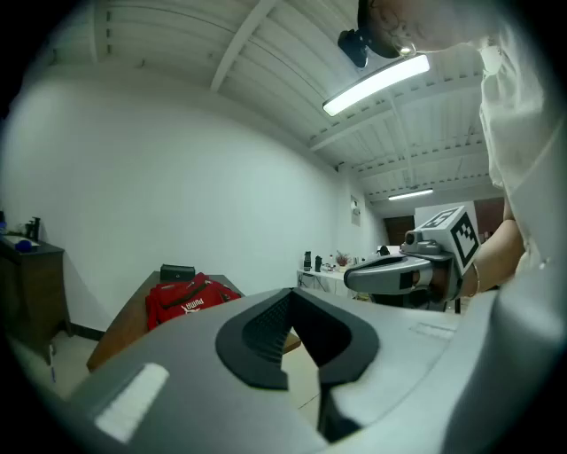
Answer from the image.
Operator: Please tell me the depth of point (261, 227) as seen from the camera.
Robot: 1.44 meters
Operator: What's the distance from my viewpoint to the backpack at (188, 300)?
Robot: 0.37 meters
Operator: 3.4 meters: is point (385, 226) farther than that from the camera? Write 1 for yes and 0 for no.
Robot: 1
